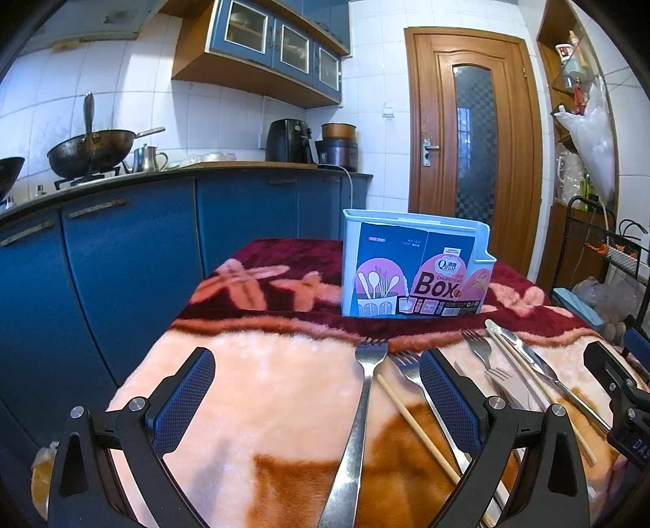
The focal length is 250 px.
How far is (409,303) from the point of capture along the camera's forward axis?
0.26 m

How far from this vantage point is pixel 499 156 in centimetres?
107.7

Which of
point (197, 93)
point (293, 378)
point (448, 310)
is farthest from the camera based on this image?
point (197, 93)

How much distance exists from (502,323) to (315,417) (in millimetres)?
248

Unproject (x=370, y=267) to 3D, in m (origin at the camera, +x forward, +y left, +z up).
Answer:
(0.247, -0.051, 0.011)

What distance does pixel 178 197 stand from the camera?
0.56 meters

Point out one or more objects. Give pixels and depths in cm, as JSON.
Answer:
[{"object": "steel knife", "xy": [524, 353], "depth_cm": 18.5}, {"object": "steel fork", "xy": [361, 412], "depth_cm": 14.5}, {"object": "wooden chopstick", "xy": [419, 431], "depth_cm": 13.3}]

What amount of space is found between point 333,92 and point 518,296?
1.64m

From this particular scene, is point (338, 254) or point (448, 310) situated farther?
point (338, 254)

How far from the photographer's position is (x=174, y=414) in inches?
2.59

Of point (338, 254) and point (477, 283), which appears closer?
point (477, 283)

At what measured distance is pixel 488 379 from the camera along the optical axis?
0.549 feet

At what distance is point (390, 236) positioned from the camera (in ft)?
0.75

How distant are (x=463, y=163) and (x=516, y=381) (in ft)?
4.91

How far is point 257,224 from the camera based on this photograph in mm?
840

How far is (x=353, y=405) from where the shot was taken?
16.0 cm

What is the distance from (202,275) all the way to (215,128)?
0.87m

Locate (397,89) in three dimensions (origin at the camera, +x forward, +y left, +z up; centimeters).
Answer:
(123.7, -50.8, 123.2)
